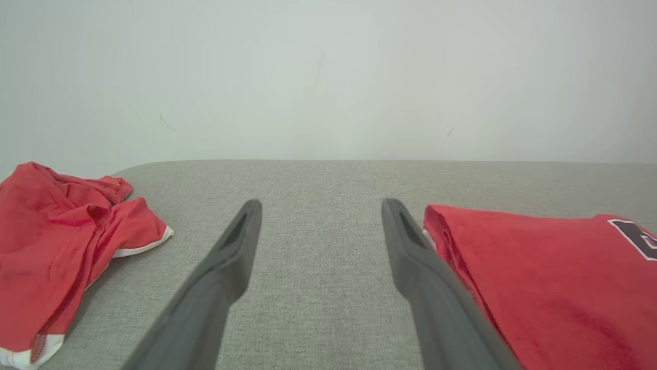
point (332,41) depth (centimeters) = 55.0
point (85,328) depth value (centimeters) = 20.2
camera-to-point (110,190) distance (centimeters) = 33.6
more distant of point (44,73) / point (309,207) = point (44,73)
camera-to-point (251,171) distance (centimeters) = 42.9
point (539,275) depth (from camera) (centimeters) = 19.9
